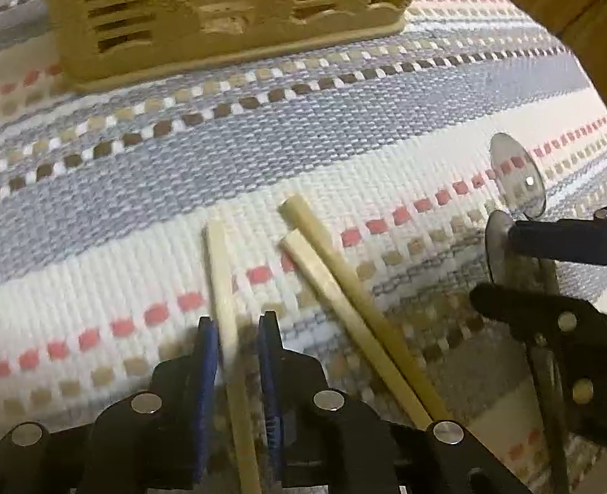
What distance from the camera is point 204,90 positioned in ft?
0.508

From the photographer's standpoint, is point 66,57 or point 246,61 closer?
point 66,57

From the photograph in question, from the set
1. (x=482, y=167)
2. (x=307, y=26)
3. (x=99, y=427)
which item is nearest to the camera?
(x=99, y=427)

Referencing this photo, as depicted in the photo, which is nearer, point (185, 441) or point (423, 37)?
point (185, 441)

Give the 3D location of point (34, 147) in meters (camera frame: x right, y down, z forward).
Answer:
(-0.110, -0.041, 0.128)

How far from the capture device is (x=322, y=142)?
0.162m

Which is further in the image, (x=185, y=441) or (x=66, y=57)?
(x=66, y=57)

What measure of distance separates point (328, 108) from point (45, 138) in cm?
12.5

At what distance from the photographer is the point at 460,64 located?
203mm

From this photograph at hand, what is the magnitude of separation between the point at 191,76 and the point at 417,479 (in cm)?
16.9

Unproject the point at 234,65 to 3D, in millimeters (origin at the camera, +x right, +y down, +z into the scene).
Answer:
(-29, -83, 162)

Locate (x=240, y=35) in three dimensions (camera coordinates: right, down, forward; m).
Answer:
(-0.025, -0.092, 0.150)

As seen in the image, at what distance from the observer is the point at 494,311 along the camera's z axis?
142mm

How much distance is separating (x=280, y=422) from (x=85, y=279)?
8.7 cm

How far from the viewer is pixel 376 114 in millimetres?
174

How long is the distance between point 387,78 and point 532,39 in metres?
0.182

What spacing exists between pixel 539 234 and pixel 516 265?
2.0 centimetres

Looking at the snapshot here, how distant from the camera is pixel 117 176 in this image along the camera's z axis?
0.442 ft

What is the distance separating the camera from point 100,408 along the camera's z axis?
11.1cm

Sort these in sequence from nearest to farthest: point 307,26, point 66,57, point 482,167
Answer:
1. point 66,57
2. point 307,26
3. point 482,167

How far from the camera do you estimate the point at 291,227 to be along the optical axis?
0.146 metres

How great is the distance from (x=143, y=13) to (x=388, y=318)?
0.149m

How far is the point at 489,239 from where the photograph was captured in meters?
0.166
